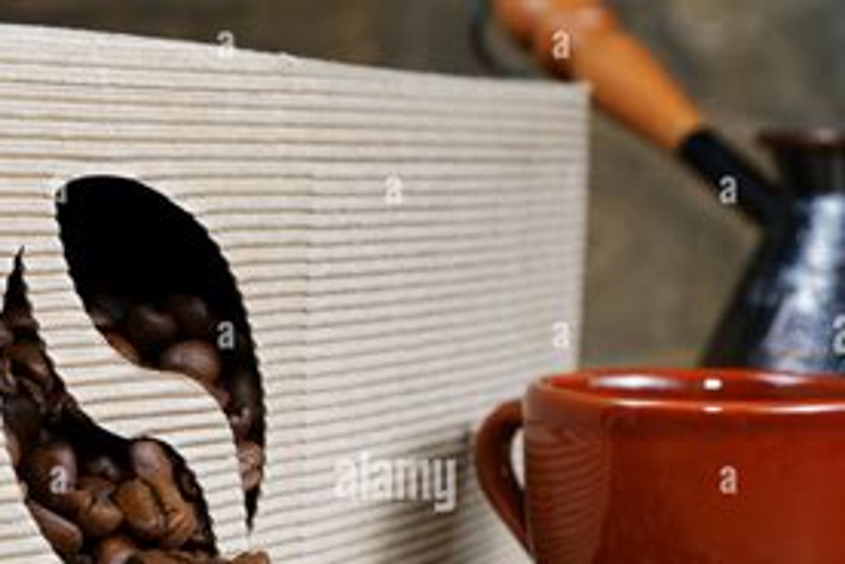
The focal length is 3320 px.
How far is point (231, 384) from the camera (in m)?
0.56
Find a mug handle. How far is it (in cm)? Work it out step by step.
Position in the image: (503, 470)
Edges: (494, 412), (522, 547)
Span in pixels = √((522 - 494)² + (547 - 412)²) = 138 px
Real span ≈ 2.5 cm
Distance = focal length · real span / span in pixels = 3320 · 2.5 / 138 = 60.1 cm
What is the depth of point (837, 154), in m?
0.65
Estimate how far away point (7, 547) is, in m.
0.51
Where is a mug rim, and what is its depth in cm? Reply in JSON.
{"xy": [711, 387], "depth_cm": 59.3}
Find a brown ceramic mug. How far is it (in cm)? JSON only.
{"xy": [702, 516], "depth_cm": 54.5}
